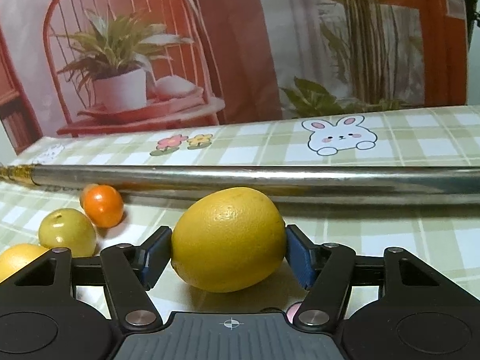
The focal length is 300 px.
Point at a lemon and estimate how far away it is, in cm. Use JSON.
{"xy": [229, 240], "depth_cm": 11.7}
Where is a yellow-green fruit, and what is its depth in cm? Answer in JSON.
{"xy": [67, 227], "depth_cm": 19.1}
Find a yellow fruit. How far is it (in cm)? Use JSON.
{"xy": [17, 256], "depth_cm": 14.7}
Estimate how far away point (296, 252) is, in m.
0.11
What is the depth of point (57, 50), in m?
0.58
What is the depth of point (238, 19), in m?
0.49
